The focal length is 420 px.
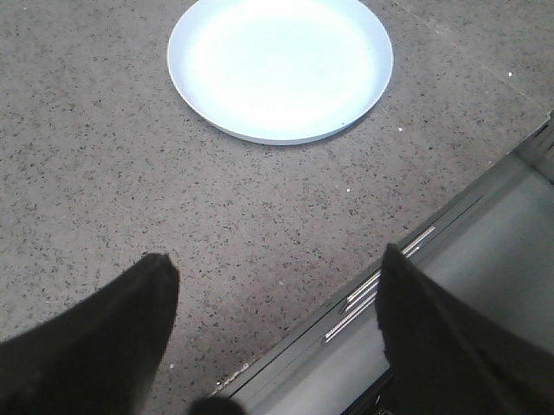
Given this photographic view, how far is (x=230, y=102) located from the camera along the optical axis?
34.4 centimetres

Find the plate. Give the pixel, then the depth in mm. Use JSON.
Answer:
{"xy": [279, 65], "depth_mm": 366}

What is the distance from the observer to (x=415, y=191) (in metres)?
0.310

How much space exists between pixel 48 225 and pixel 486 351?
29.1 cm

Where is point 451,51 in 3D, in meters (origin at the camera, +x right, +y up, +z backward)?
(0.155, 0.122, -0.381)

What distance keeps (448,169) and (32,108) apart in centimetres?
32.8

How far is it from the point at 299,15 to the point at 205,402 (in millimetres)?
377

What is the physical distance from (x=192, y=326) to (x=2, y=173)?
183 millimetres

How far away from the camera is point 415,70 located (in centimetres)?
36.9

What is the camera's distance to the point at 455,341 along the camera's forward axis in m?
0.078

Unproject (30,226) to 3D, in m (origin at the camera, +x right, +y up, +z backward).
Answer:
(-0.168, -0.026, -0.291)

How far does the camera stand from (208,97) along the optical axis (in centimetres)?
34.3

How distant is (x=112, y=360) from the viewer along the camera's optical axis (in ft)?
0.269

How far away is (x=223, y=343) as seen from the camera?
257 millimetres

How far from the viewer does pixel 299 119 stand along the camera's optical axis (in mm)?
336

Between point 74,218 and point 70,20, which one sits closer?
point 74,218

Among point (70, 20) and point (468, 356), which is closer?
point (468, 356)

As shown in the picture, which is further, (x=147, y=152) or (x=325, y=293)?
(x=147, y=152)
